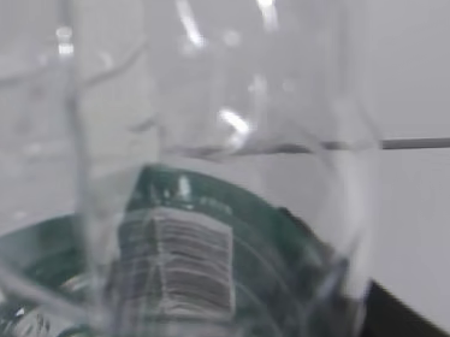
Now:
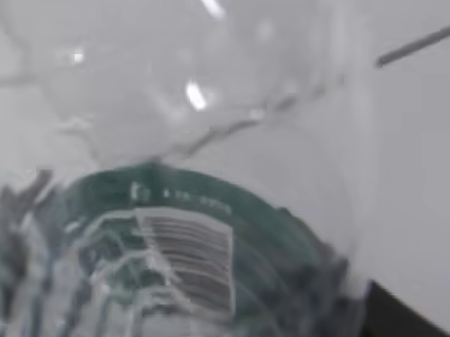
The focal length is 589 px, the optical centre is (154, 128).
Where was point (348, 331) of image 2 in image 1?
on the gripper
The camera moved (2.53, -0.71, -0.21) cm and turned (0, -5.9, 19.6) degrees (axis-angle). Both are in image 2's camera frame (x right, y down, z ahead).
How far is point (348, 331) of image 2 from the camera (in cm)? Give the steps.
In image 1: it moves with the camera, so can't triangulate
Estimated depth ≈ 8.1 cm
